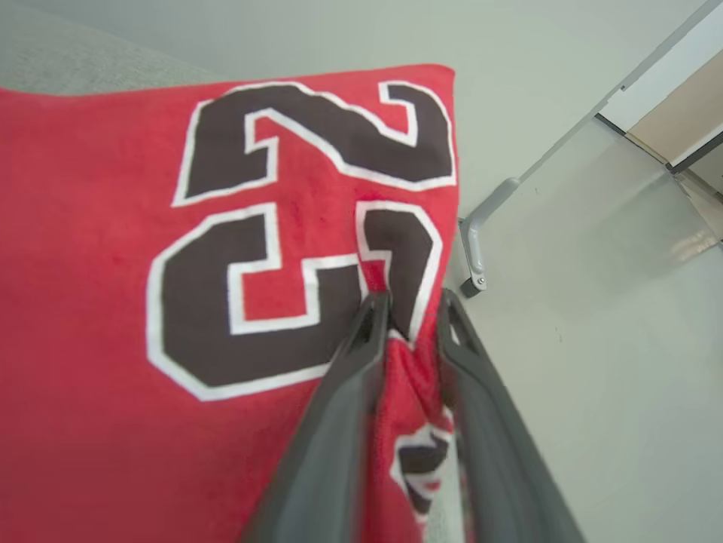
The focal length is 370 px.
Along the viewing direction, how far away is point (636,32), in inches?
roughly 21.9 inches
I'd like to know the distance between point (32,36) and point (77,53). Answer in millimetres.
roughly 25 millimetres
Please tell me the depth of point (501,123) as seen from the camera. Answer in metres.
roughly 0.703 metres
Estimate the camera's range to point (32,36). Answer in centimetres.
roughly 24.1 centimetres
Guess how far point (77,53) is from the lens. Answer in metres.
roughly 0.252 metres
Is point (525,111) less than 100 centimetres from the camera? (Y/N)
Y
